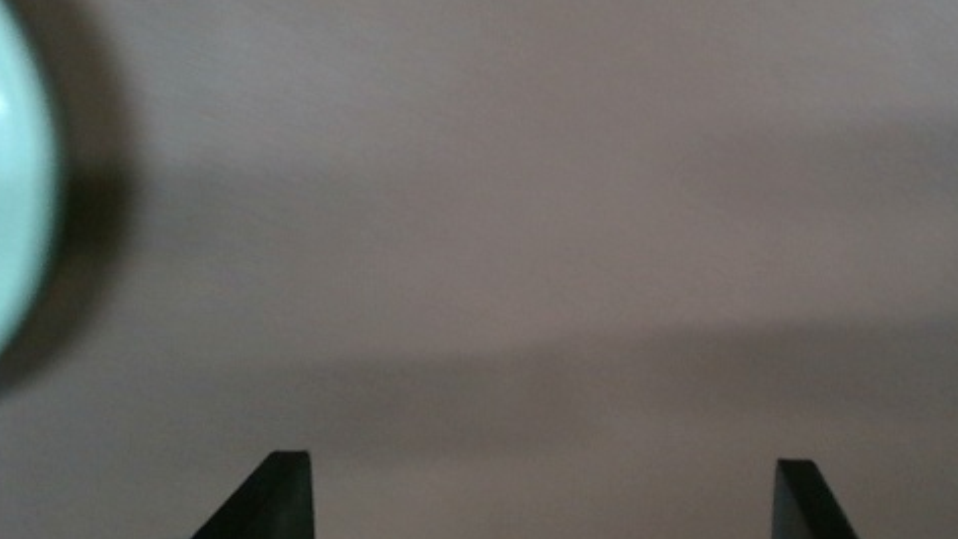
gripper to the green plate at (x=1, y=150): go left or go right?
Left

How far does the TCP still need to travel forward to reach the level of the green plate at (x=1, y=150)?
About 11.1 centimetres

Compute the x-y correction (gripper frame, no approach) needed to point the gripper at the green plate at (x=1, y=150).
Left 19.5 centimetres, up 6.9 centimetres

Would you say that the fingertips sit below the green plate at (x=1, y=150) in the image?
Yes

